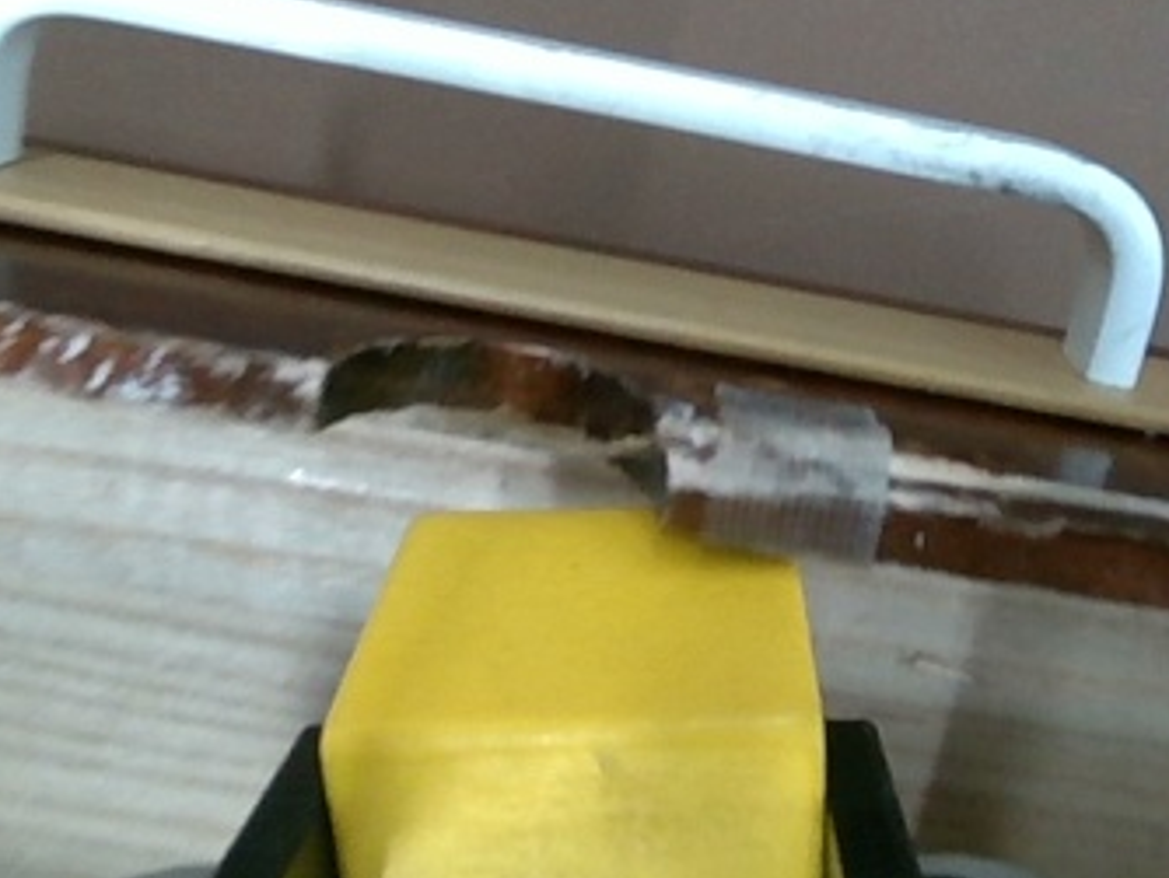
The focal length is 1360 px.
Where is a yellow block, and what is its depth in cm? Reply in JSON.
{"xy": [579, 708], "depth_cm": 13.3}
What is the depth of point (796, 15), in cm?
31.6
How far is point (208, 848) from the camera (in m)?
0.239
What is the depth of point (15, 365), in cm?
14.7
